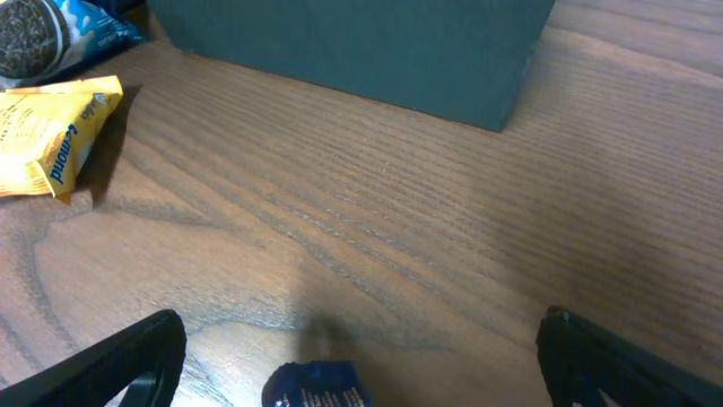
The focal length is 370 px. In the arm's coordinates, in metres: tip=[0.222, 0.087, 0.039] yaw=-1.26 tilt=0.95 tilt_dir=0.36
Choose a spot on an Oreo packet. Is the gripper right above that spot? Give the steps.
Oreo packet: at (61, 33)
Where the gripper would land: (367, 360)
Error right in the image ≈ -0.168 m
Error up in the image ≈ 0.164 m
Image right, in the arm's axes = (cos(yaw), sin(yaw)) = (cos(-1.26), sin(-1.26)) = (0.306, -0.952)
Image up, in the arm's axes = (-sin(yaw), cos(yaw)) = (0.952, 0.306)
Move = error right × image right + error up × image up = -0.168 × (0.306, -0.952) + 0.164 × (0.952, 0.306) = (0.105, 0.210) m
Goal = tip + move = (0.222, 0.087) + (0.105, 0.210) = (0.327, 0.297) m
Distance to move = √(0.105² + 0.210²) = 0.235 m
Lined up (within 0.02 m)? 0.235 ≥ 0.02, so no
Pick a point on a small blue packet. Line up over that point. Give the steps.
Small blue packet: at (314, 383)
Where the gripper would land: (367, 360)
Error right in the image ≈ -0.017 m
Error up in the image ≈ -0.009 m
Image right, in the arm's axes = (cos(yaw), sin(yaw)) = (cos(-1.26), sin(-1.26)) = (0.306, -0.952)
Image up, in the arm's axes = (-sin(yaw), cos(yaw)) = (0.952, 0.306)
Move = error right × image right + error up × image up = -0.017 × (0.306, -0.952) + (-0.009) × (0.952, 0.306) = (-0.014, 0.013) m
Goal = tip + move = (0.222, 0.087) + (-0.014, 0.013) = (0.208, 0.100) m
Distance to move = √((-0.014)² + 0.013²) = 0.019 m
Already lined up (within 0.02 m)? 0.019 < 0.02, so yes
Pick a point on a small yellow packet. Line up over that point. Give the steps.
Small yellow packet: at (53, 114)
Where the gripper would land: (367, 360)
Error right in the image ≈ -0.150 m
Error up in the image ≈ 0.106 m
Image right, in the arm's axes = (cos(yaw), sin(yaw)) = (cos(-1.26), sin(-1.26)) = (0.306, -0.952)
Image up, in the arm's axes = (-sin(yaw), cos(yaw)) = (0.952, 0.306)
Move = error right × image right + error up × image up = -0.150 × (0.306, -0.952) + 0.106 × (0.952, 0.306) = (0.055, 0.175) m
Goal = tip + move = (0.222, 0.087) + (0.055, 0.175) = (0.277, 0.262) m
Distance to move = √(0.055² + 0.175²) = 0.183 m
Already lined up (within 0.02 m)? 0.183 ≥ 0.02, so no
